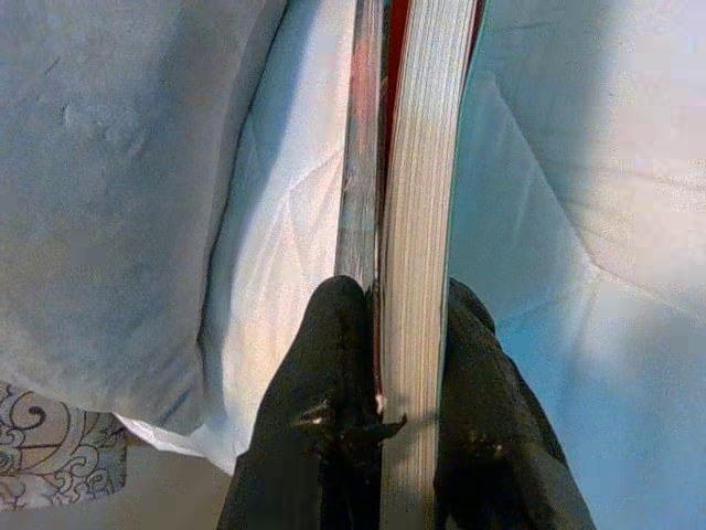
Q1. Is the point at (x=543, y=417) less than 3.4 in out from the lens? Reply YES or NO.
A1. YES.

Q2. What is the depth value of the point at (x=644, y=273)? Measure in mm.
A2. 136

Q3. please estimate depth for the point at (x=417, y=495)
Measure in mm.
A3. 64

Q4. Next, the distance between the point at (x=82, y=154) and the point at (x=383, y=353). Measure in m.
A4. 0.194

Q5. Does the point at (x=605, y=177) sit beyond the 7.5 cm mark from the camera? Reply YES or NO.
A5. YES.

